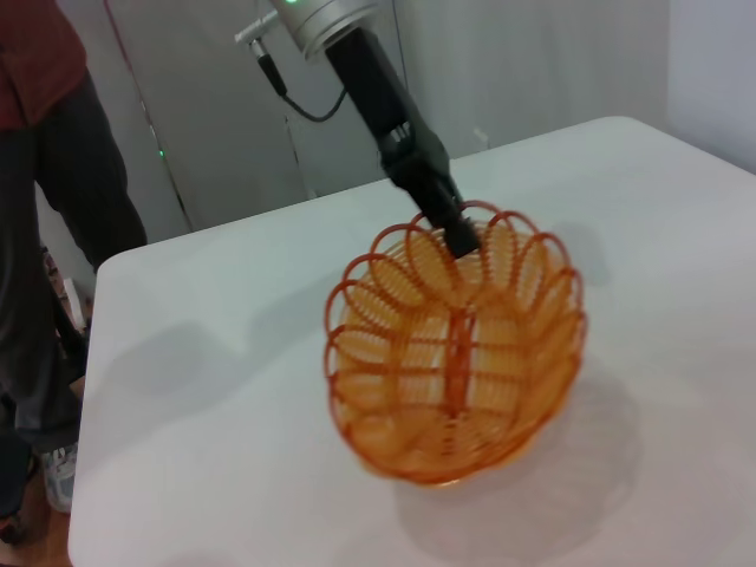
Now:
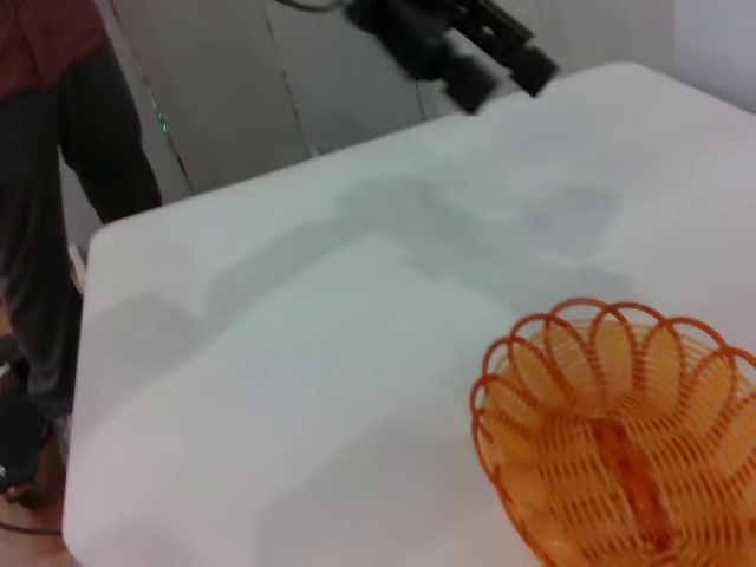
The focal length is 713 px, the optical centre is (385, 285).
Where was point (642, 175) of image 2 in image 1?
[634, 219]
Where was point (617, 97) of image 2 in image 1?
[610, 146]
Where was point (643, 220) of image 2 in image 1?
[636, 260]
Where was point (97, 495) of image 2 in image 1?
[102, 510]
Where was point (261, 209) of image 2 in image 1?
[267, 242]
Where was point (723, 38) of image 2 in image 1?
[711, 94]
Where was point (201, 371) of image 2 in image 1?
[206, 393]
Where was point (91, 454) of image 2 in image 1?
[96, 470]
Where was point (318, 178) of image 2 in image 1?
[322, 214]
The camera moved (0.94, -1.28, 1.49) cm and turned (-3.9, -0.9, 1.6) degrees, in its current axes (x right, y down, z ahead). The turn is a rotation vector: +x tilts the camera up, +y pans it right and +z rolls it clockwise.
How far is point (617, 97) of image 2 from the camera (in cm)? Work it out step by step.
In image 1: (610, 146)
Lens distortion: small
Without the rotation = (610, 146) rotated by (3.9, 0.9, -1.6) degrees = (621, 87)
Parallax in y = 87 - 97 = -10 px
Pixels from centre = 87 - 285 = -198 px
Depth = (focal length · move down - pixels from centre · move ahead) / parallax = (713 · (-1.28) - (-198) · 1.49) / (-10) = (-912.64 - (-295.02)) / (-10) = -617.62 / (-10) = 61.8 cm
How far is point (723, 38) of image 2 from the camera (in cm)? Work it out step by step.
In image 1: (711, 94)
Lens distortion: small
Without the rotation = (711, 94) rotated by (3.9, 0.9, -1.6) degrees = (726, 30)
Parallax in y = 30 - 38 = -8 px, too small to triangulate
Estimated depth ≈ 61.4 cm
